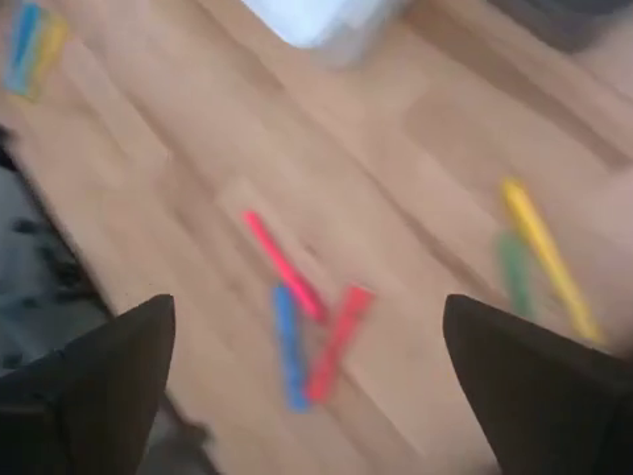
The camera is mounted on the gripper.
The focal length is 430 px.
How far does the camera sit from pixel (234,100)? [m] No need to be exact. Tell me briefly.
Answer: About 0.45 metres from the camera.
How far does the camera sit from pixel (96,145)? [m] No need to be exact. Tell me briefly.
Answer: About 0.52 metres from the camera.
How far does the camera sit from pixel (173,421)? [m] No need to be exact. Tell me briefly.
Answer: About 0.48 metres from the camera.
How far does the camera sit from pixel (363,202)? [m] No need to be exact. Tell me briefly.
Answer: About 0.40 metres from the camera.
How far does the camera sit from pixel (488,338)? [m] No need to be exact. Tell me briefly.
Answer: About 0.09 metres from the camera.
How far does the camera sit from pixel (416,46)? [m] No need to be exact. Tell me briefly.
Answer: About 0.38 metres from the camera.
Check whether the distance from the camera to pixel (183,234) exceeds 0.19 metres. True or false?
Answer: True.
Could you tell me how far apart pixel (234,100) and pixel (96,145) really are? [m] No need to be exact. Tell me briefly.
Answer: Just about 0.21 metres.
